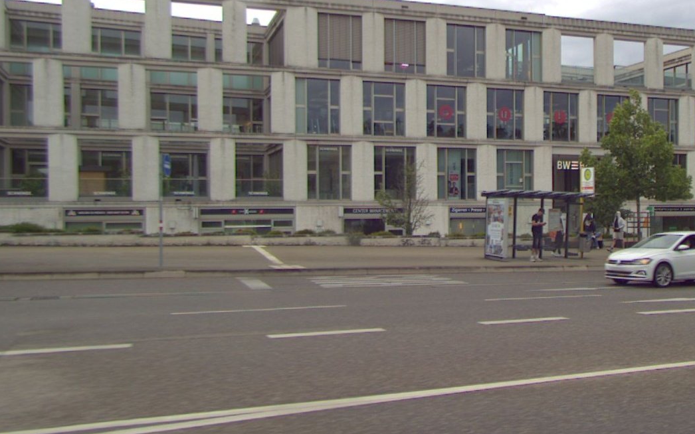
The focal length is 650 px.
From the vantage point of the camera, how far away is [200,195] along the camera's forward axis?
4011 centimetres

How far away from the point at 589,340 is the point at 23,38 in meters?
46.2

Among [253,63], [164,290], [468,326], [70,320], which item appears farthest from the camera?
[253,63]

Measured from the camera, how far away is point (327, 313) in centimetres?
1033

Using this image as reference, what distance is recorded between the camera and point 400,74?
4203 cm

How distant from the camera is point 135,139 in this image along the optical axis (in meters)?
39.3

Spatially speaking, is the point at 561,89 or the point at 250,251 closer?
the point at 250,251

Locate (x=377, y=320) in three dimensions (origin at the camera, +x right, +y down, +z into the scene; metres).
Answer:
(0.44, 1.43, 9.47)

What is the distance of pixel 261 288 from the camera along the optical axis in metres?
15.2

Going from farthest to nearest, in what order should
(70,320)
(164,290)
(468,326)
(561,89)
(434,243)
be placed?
(561,89), (434,243), (164,290), (70,320), (468,326)

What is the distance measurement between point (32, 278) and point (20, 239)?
35.4 ft

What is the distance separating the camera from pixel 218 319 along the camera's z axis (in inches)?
392

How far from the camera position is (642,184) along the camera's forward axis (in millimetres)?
24485

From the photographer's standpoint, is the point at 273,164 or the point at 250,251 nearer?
the point at 250,251

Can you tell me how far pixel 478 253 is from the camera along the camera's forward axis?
2429 centimetres

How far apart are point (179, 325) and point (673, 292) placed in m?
9.79

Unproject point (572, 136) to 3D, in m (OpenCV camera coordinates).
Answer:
(16.01, -5.52, 44.81)

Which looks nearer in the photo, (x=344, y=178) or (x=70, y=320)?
(x=70, y=320)

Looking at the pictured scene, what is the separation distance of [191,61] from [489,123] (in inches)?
756

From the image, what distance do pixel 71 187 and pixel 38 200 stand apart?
172 cm

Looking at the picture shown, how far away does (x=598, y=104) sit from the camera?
147ft

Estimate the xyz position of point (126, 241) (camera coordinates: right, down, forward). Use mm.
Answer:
(-8409, 898, 26808)

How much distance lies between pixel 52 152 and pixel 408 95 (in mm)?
20772
